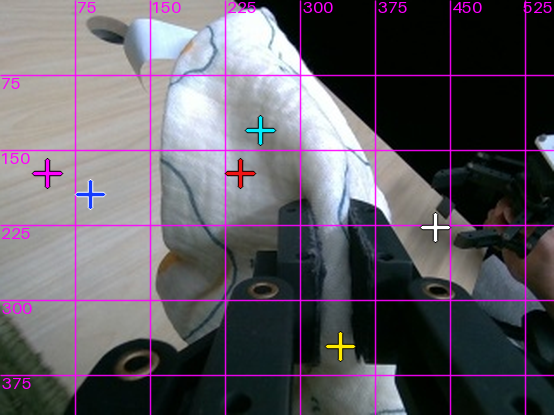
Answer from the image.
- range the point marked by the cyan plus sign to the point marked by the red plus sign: 14 mm
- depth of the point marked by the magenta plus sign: 305 mm
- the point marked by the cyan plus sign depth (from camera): 110 mm
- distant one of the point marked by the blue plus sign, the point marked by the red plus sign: the point marked by the blue plus sign
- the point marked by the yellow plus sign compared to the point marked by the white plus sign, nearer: the point marked by the yellow plus sign
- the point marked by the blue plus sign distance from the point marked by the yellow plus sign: 279 mm
